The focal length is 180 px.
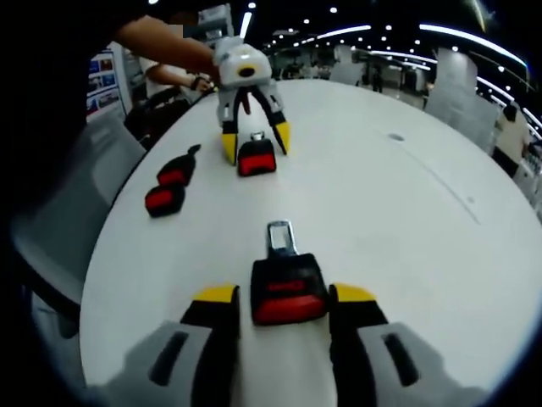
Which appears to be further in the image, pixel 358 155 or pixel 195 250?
pixel 358 155

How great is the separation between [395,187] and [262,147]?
0.19 meters

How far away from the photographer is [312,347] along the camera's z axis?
0.304 ft

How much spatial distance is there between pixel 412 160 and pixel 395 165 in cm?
5.8

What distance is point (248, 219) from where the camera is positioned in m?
0.18

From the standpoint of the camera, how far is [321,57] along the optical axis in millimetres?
4194

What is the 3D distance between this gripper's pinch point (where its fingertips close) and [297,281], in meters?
0.03

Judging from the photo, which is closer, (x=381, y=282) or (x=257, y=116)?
(x=381, y=282)

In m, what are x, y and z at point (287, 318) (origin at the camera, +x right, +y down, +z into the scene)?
(0.006, 0.065, 0.091)

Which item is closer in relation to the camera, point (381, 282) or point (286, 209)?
point (381, 282)

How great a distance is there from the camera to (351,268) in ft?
0.44

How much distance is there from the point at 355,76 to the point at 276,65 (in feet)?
16.00

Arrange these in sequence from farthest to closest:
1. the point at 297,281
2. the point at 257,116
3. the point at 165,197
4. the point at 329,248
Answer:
the point at 257,116 → the point at 165,197 → the point at 329,248 → the point at 297,281

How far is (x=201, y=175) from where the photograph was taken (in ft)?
0.83

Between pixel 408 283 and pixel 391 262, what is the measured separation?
0.087 ft

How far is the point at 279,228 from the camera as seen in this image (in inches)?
6.33

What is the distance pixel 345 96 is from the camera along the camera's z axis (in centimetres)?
65.7

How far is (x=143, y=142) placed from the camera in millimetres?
1377

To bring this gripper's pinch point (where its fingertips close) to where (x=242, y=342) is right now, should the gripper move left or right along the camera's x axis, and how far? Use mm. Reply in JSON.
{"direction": "left", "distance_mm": 29}

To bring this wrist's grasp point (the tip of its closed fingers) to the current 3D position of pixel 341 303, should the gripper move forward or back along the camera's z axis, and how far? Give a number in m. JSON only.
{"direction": "back", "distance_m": 0.046}

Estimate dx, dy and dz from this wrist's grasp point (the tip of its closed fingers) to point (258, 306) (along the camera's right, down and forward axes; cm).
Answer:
(-1.5, -0.4, -3.3)

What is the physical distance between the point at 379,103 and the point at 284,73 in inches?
218.00

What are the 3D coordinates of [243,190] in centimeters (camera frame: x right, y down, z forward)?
(-4.2, -2.1, 21.6)

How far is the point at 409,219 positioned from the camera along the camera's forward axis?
159mm

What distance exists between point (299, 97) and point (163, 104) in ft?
3.28

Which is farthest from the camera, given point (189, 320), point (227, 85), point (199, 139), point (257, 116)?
point (257, 116)

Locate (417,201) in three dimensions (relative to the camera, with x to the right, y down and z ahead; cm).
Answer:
(17.7, -0.8, 17.6)
